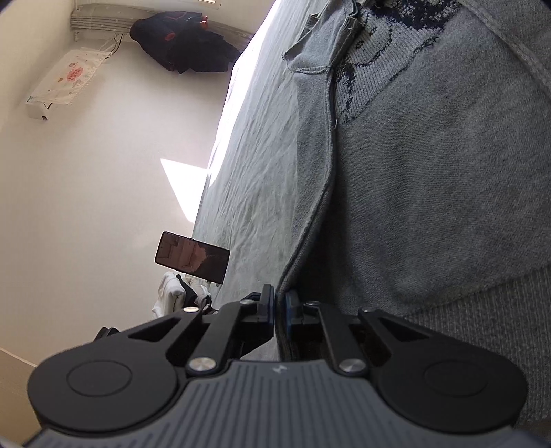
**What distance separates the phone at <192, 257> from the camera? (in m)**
0.527 meters

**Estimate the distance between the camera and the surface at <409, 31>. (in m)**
0.140 meters

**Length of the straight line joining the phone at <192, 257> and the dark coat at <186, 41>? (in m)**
2.267 meters

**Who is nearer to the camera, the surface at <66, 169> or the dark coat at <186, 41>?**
the surface at <66, 169>

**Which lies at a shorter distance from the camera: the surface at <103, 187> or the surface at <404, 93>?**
the surface at <404, 93>

